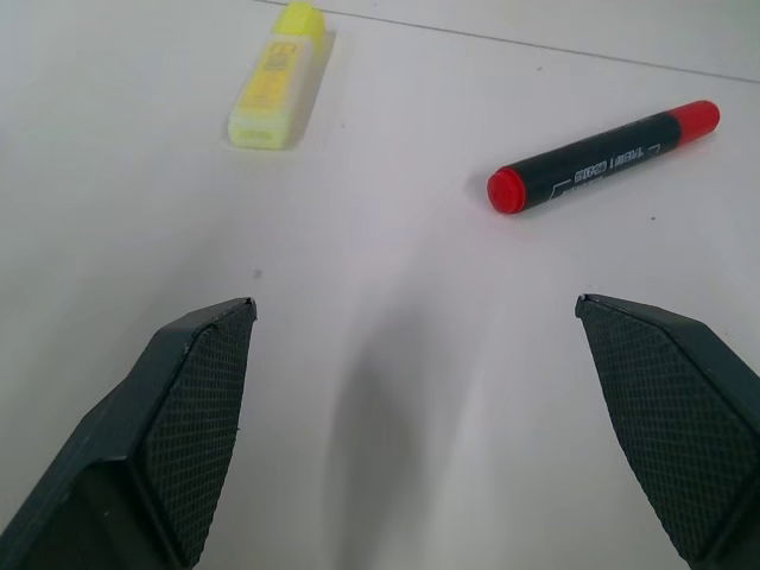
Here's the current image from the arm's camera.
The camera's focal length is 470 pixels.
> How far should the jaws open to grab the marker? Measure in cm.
1.8
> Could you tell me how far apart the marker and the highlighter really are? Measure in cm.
14.6
